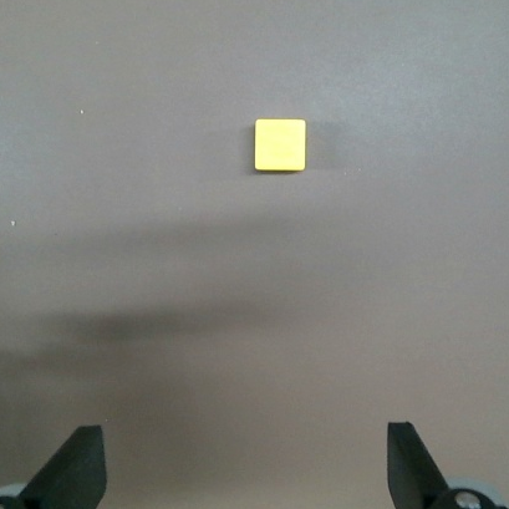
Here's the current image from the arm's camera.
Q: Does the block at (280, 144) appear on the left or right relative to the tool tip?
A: Right
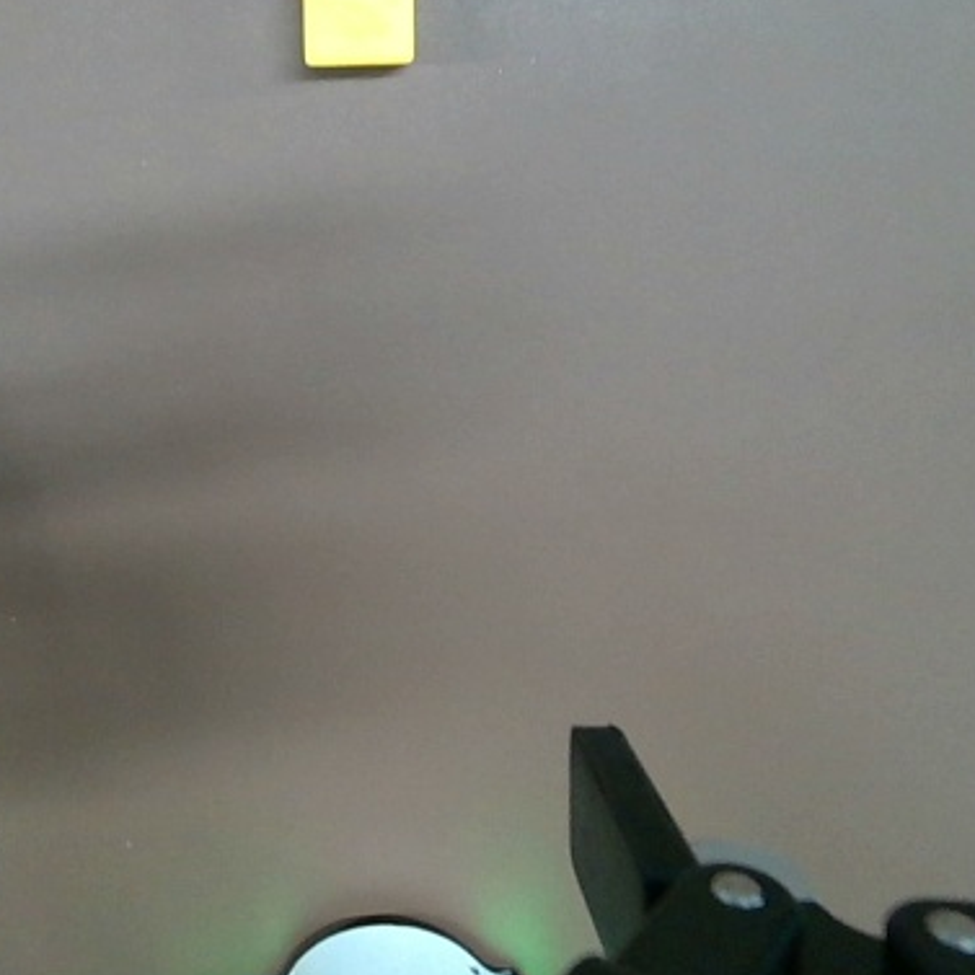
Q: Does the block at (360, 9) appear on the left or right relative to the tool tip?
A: Right
